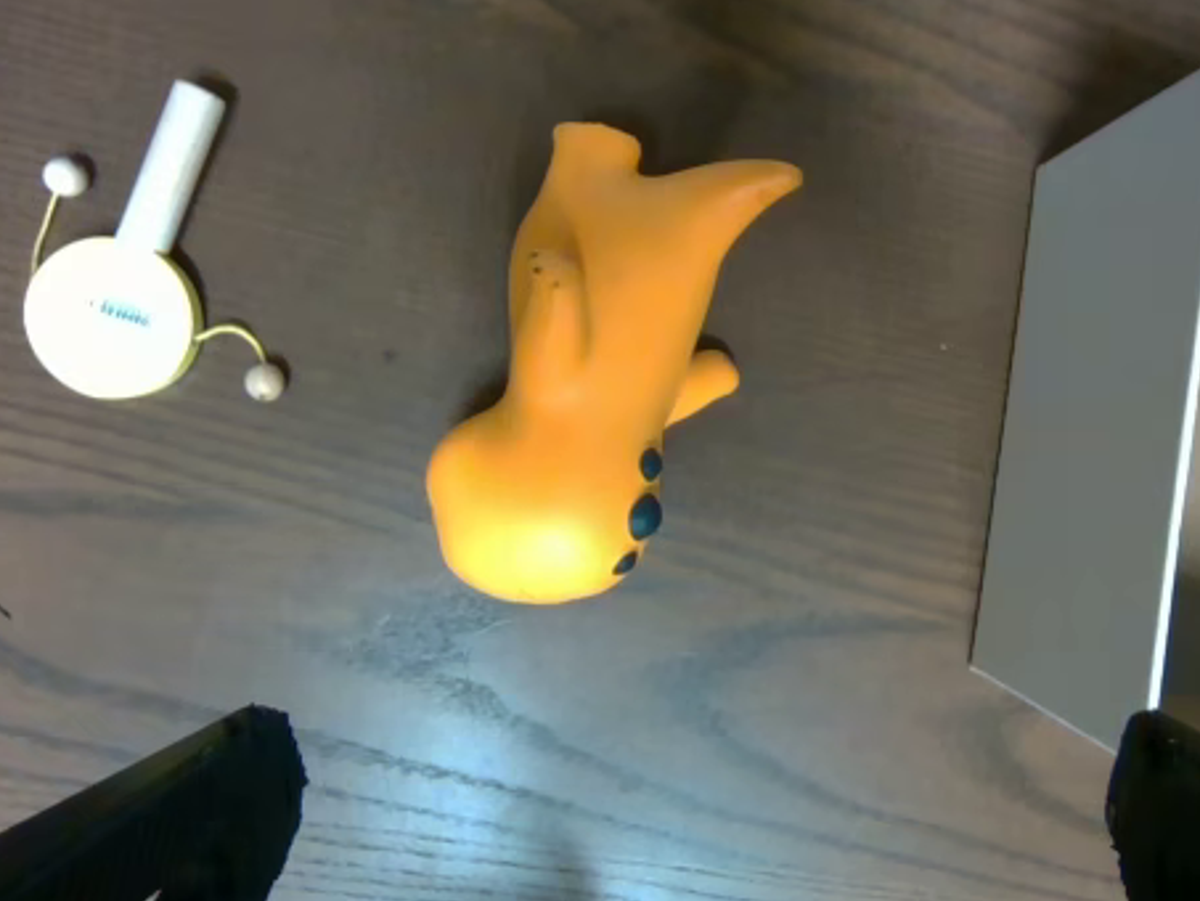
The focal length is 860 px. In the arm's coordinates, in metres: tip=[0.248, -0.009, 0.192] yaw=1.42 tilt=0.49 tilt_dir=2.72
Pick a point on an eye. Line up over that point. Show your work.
Eye: pixel (647, 512)
Where the gripper would land: (613, 578)
Offset right in the image ≈ 0.009 m
Offset up in the image ≈ 0.019 m
Image right, in the arm's axes = (cos(yaw), sin(yaw)) = (cos(1.42), sin(1.42)) = (0.150, 0.989)
Image up, in the arm's axes = (-sin(yaw), cos(yaw)) = (-0.989, 0.150)
Move = offset right × image right + offset up × image up = 0.009 × (0.150, 0.989) + 0.019 × (-0.989, 0.150) = (-0.017, 0.012) m
Target = tip + move = (0.248, -0.009) + (-0.017, 0.012) = (0.231, 0.003) m
Length of the move = √((-0.017)² + 0.012²) = 0.021 m
Lined up before moving (within 0.02 m)? 0.021 ≥ 0.02, so no
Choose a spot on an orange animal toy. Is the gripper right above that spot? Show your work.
Orange animal toy: pixel (547, 465)
Where the gripper would land: (613, 578)
Offset right in the image ≈ -0.018 m
Offset up in the image ≈ 0.032 m
Image right, in the arm's axes = (cos(yaw), sin(yaw)) = (cos(1.42), sin(1.42)) = (0.150, 0.989)
Image up, in the arm's axes = (-sin(yaw), cos(yaw)) = (-0.989, 0.150)
Move = offset right × image right + offset up × image up = -0.018 × (0.150, 0.989) + 0.032 × (-0.989, 0.150) = (-0.034, -0.013) m
Target = tip + move = (0.248, -0.009) + (-0.034, -0.013) = (0.214, -0.022) m
Length of the move = √((-0.034)² + (-0.013)²) = 0.036 m
Lined up (within 0.02 m)? 0.036 ≥ 0.02, so no
